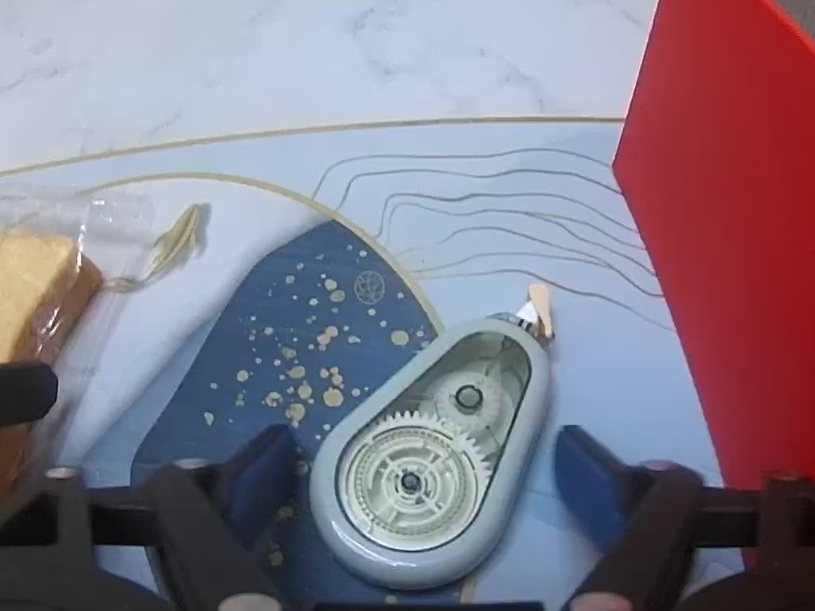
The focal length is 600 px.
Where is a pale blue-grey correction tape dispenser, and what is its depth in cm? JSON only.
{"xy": [416, 480], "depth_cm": 14.4}
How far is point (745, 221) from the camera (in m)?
0.141
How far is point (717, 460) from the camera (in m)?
0.161
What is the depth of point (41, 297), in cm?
16.6
